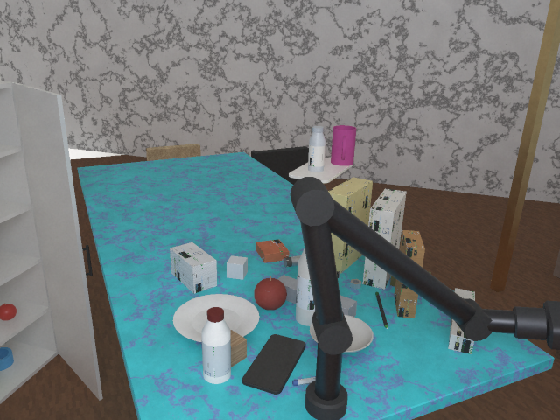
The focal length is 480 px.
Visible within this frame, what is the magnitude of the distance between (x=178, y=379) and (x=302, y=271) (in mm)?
325

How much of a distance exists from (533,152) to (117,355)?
2.221 m

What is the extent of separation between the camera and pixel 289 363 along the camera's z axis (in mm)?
932

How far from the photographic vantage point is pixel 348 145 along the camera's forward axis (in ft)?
4.564

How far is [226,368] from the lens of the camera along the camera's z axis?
882 mm

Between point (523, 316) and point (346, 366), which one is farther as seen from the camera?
point (346, 366)

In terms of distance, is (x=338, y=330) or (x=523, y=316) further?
(x=523, y=316)

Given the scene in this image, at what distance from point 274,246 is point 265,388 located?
21.49 inches

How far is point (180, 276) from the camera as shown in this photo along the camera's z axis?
3.988ft

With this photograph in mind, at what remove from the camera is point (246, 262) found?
4.124 feet

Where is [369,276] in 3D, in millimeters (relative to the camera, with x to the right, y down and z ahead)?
(224, 168, 1223)

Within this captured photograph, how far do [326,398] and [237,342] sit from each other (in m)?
0.209

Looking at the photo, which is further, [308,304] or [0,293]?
[0,293]

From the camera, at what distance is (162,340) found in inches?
39.25

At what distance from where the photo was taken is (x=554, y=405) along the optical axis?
194.7 centimetres

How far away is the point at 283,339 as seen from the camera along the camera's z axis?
1.003 m

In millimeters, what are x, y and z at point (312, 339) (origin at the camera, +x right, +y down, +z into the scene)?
(69, 271, 1020)
